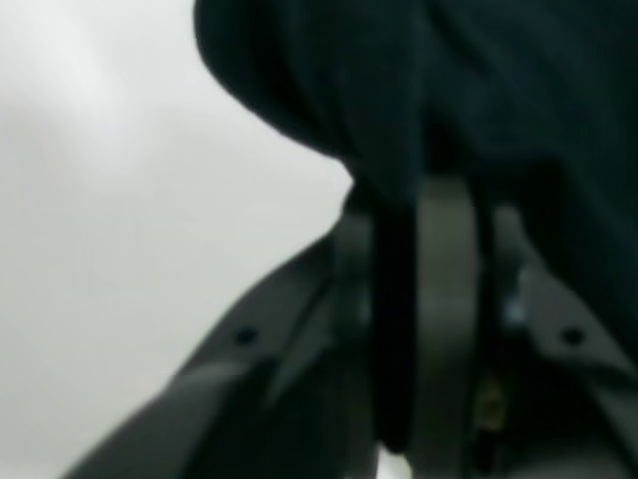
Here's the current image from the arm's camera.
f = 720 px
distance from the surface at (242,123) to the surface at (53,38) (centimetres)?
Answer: about 8.8 cm
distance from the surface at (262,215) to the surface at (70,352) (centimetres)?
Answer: about 7.6 cm
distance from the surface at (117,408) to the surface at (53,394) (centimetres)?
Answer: about 2.2 cm
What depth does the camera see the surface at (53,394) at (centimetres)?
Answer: about 23.9 cm
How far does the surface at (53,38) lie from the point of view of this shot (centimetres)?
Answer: about 29.9 cm
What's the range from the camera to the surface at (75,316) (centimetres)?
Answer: about 24.8 cm
